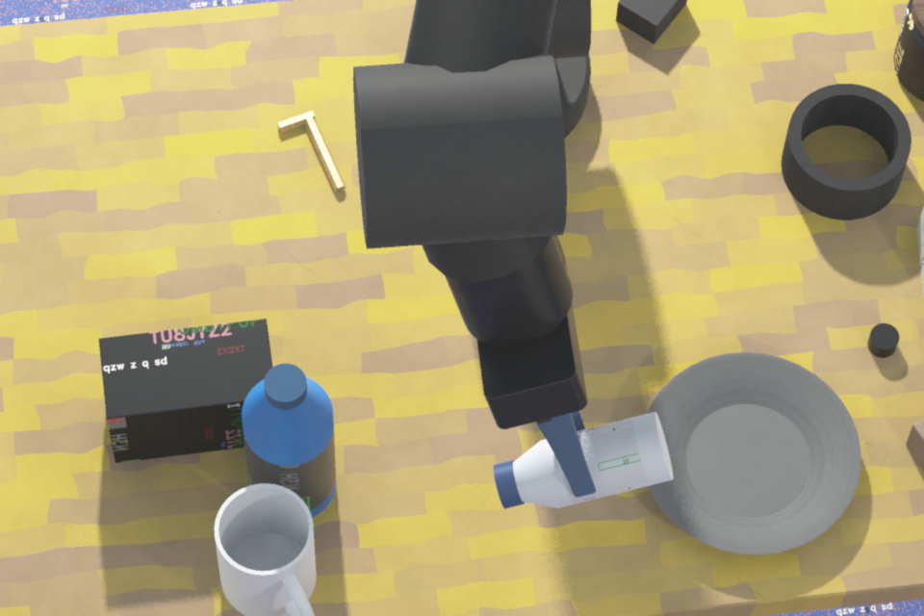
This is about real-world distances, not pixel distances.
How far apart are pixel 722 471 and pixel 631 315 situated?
0.147 metres

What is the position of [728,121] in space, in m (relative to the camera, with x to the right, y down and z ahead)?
(0.212, -0.148, 2.443)

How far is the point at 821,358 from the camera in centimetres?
235.0

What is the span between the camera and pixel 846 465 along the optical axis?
229.2 cm

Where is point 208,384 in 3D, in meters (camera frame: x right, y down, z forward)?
(-0.185, 0.056, 2.240)

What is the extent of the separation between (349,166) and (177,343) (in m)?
0.245

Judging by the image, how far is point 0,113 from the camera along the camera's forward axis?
2.433m

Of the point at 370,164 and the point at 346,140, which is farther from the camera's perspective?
the point at 346,140

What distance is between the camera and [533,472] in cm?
199.7

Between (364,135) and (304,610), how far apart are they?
0.534m

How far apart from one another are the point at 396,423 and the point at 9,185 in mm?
366

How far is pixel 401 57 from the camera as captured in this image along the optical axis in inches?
96.98

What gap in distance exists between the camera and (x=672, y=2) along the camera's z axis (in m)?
2.459

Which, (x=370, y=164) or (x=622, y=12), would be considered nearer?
(x=370, y=164)

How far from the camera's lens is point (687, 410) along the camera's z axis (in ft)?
7.601

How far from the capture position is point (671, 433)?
2.307 meters

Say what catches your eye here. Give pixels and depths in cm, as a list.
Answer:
- cap (883,340): 234.1 cm
- plate (755,453): 230.8 cm

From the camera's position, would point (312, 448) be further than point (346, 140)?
No
